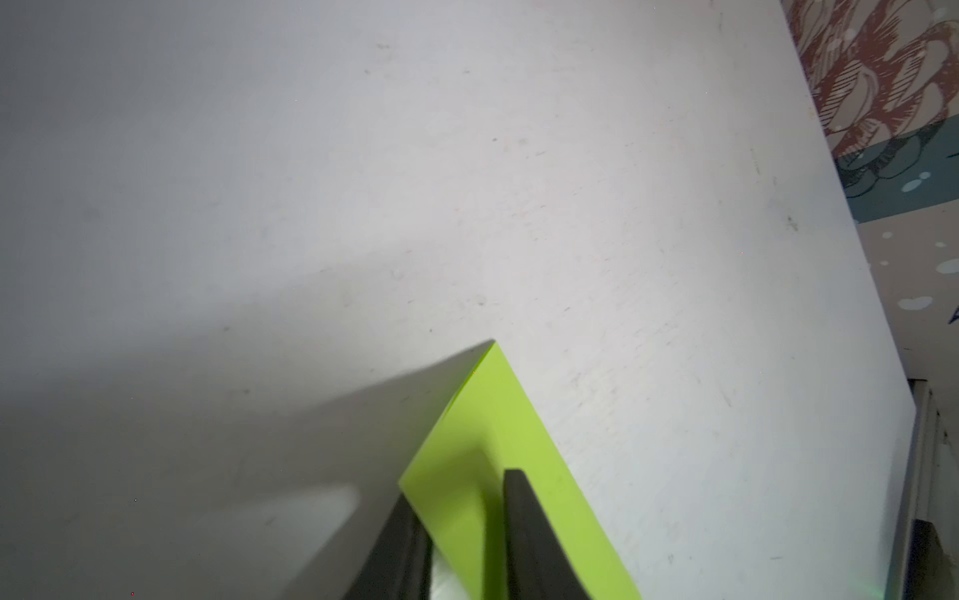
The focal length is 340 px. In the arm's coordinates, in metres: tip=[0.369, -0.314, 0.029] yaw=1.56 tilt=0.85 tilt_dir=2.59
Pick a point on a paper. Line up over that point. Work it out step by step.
Paper: pixel (487, 436)
Spot straight below the gripper: (474, 483)
Offset right in the picture ≈ 0.008 m
Offset up in the picture ≈ 0.011 m
Picture right, in the arm's axes = (cos(yaw), sin(yaw)) = (cos(1.56), sin(1.56)) = (0.011, 1.000)
Picture up, in the arm's axes = (-sin(yaw), cos(yaw)) = (-1.000, 0.011)
Move = offset right × picture right + offset up × picture up = 0.008 × (0.011, 1.000) + 0.011 × (-1.000, 0.011) = (-0.011, 0.008) m
Target = tip + move = (0.369, -0.314) + (-0.011, 0.008) = (0.358, -0.306) m
Distance to move = √((-0.011)² + 0.008²) = 0.014 m
Lined up already (within 0.02 m)? 0.014 < 0.02, so yes
